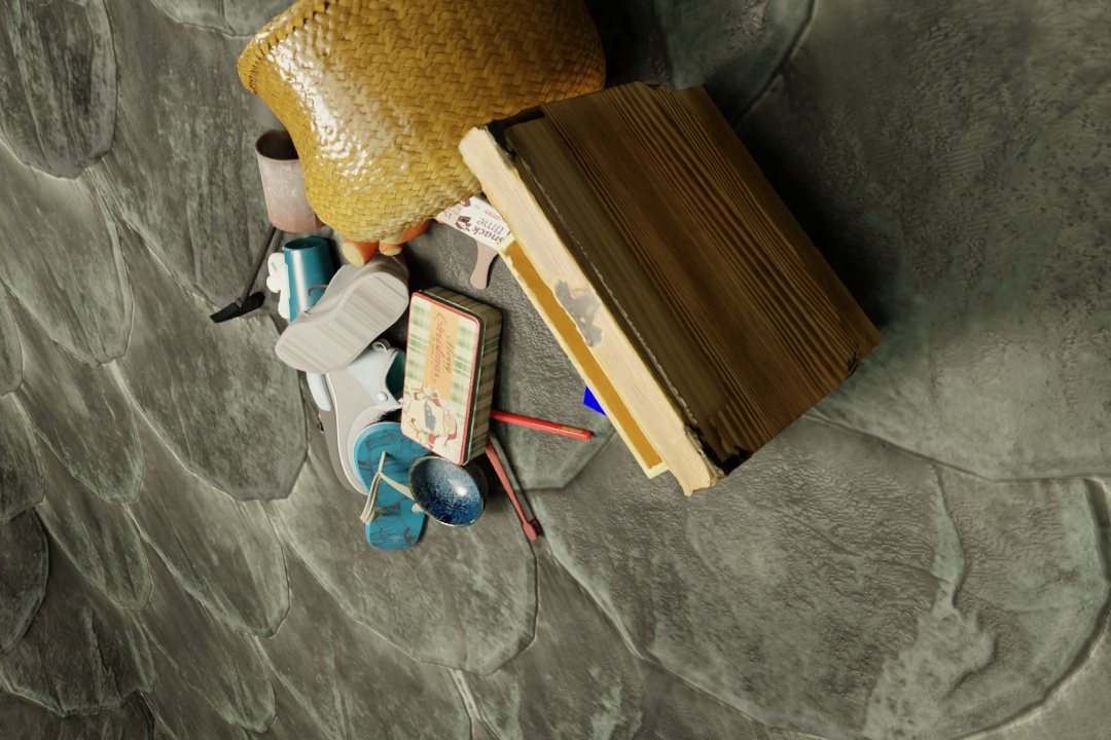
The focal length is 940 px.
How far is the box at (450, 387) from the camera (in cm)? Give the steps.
Edges: (458, 293), (438, 455)
Real size across the line of sight ≈ 20.3 cm
Size in the image = √((458 - 438)² + (455 - 293)²) = 163 px
Depth = focal length · real size / size in the image = 940 · 20.3 / 163 = 117.1 cm
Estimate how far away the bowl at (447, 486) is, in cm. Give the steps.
Edges: (408, 485), (487, 485)
Real size across the line of sight ≈ 10.7 cm
Size in the image = 487 - 408 = 79 px
Depth = focal length · real size / size in the image = 940 · 10.7 / 79 = 127.3 cm
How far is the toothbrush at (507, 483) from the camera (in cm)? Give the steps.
Edges: (487, 440), (536, 538)
Real size across the line of sight ≈ 14.3 cm
Size in the image = √((536 - 487)² + (538 - 440)²) = 110 px
Depth = focal length · real size / size in the image = 940 · 14.3 / 110 = 122.2 cm
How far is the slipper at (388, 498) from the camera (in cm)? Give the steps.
Edges: (391, 421), (391, 549)
Real size across the line of sight ≈ 18.2 cm
Size in the image = 549 - 421 = 128 px
Depth = focal length · real size / size in the image = 940 · 18.2 / 128 = 133.7 cm
